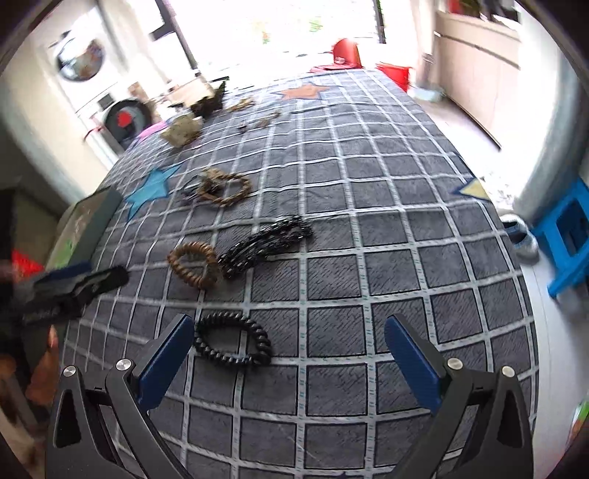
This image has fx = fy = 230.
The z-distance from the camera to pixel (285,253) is 178 mm.
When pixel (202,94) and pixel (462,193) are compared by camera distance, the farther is pixel (202,94).
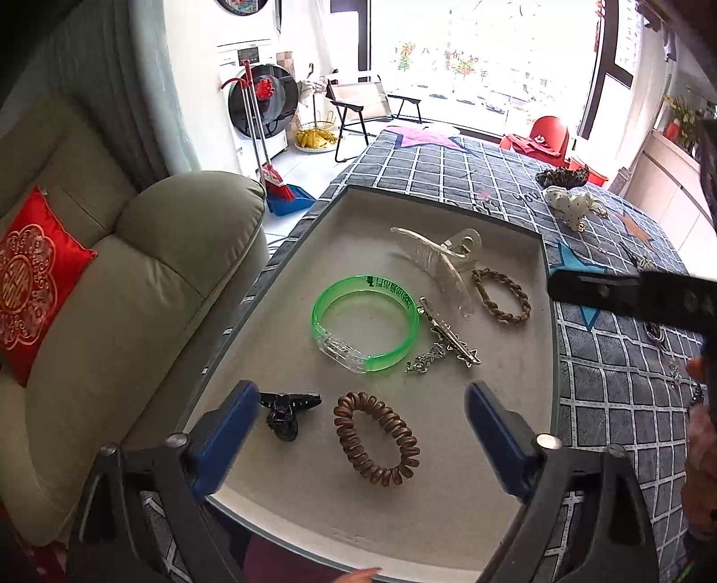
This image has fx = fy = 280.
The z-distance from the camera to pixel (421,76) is 1468 mm.
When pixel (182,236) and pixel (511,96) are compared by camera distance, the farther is pixel (511,96).
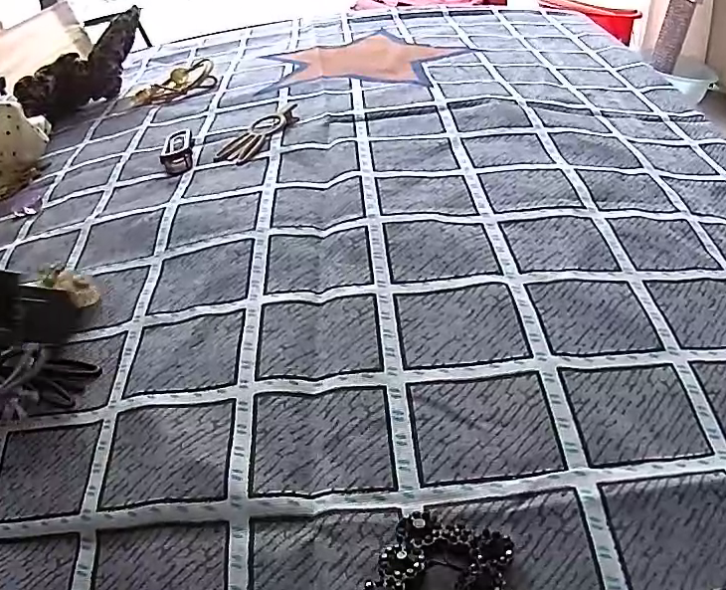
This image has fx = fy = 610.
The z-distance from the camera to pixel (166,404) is 171 mm.
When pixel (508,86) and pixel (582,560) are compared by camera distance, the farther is pixel (508,86).
